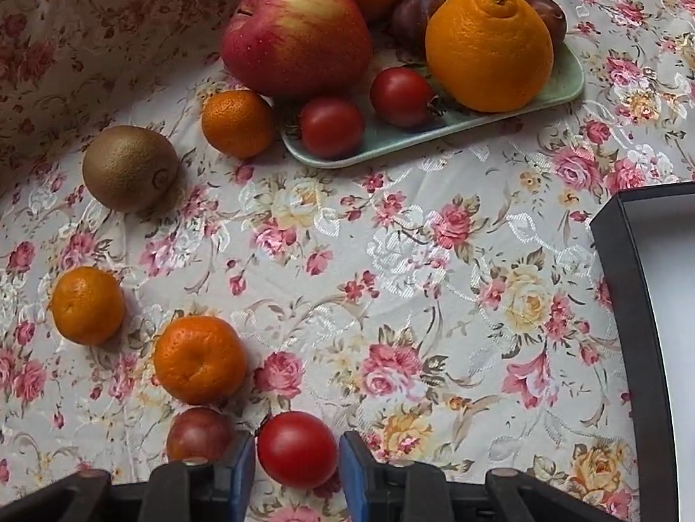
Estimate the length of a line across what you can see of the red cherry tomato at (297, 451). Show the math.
Real size ~ 3.4 cm
Edge pixels: (297, 411), (297, 488)
Apparent size = 488 - 411 = 77 px
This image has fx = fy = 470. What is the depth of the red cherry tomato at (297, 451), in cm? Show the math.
Depth = focal length * real size / apparent size = 470 * 3.4 / 77 = 20.8 cm
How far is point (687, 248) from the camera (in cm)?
18.7
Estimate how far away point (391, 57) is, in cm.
25.1
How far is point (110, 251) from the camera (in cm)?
26.9
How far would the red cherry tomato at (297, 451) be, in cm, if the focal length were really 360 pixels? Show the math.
Depth = focal length * real size / apparent size = 360 * 3.4 / 77 = 15.9 cm
